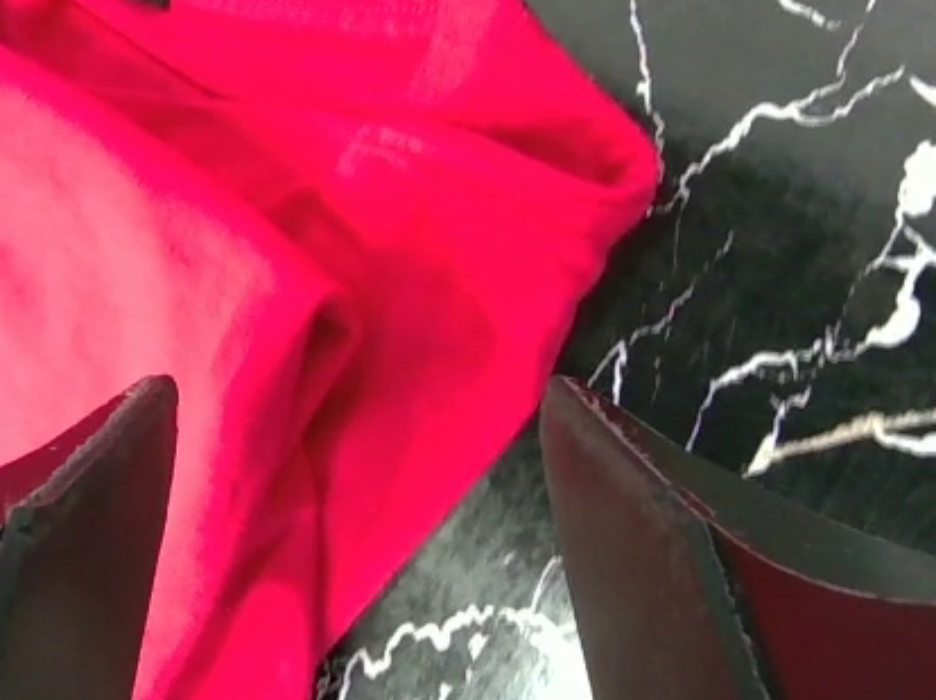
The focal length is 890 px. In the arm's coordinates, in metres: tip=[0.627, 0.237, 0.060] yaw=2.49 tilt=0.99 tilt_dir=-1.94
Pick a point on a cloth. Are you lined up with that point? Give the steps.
Cloth: at (324, 193)
Going straight down, the gripper lands at: (414, 389)
Gap right in the image ≈ -0.019 m
Gap up in the image ≈ 0.040 m
Image right, in the arm's axes = (cos(yaw), sin(yaw)) = (cos(2.49), sin(2.49)) = (-0.795, 0.606)
Image up, in the arm's axes = (-sin(yaw), cos(yaw)) = (-0.606, -0.795)
Move = gap right × image right + gap up × image up = -0.019 × (-0.795, 0.606) + 0.040 × (-0.606, -0.795) = (-0.009, -0.043) m
Goal = tip + move = (0.627, 0.237) + (-0.009, -0.043) = (0.618, 0.194) m
Distance to move = √((-0.009)² + (-0.043)²) = 0.044 m
Lined up (within 0.02 m)? 0.044 ≥ 0.02, so no
